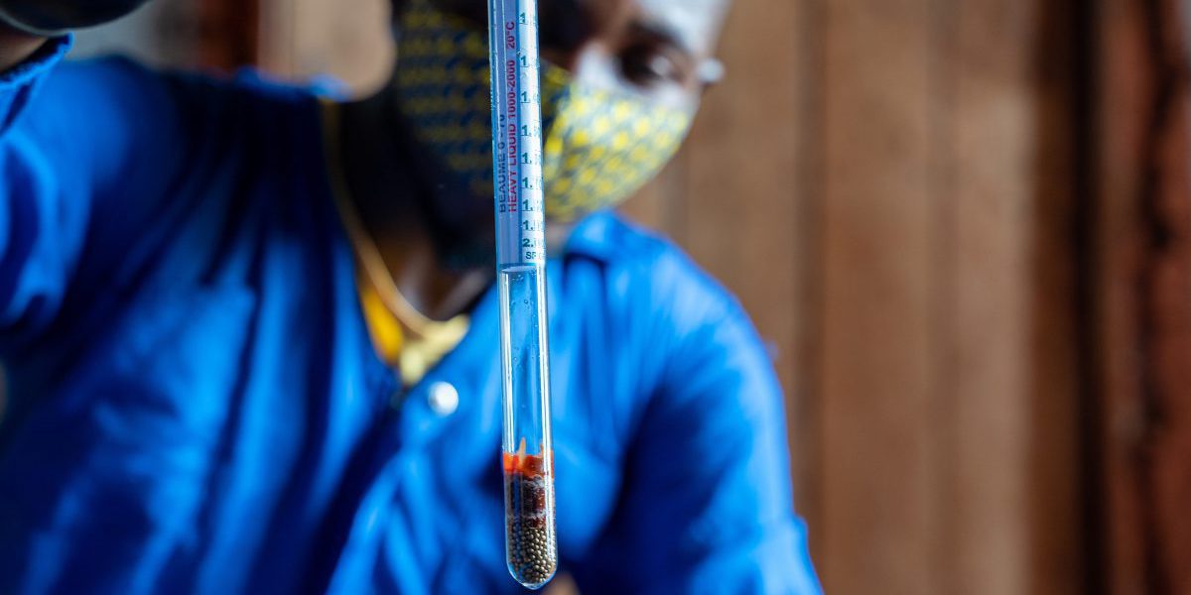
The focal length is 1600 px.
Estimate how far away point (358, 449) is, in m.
0.81
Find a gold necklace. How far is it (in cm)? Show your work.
Location: (364, 237)
Edge pixels: (320, 101), (417, 334)
Span in pixels = sqrt((417 - 320)^2 + (334 - 101)^2) = 252 px
Actual span ≈ 13.5 cm
Distance = focal length * actual span / span in pixels = 1600 * 13.5 / 252 = 85.7 cm
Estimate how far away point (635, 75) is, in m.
0.83
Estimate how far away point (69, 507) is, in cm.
77.4
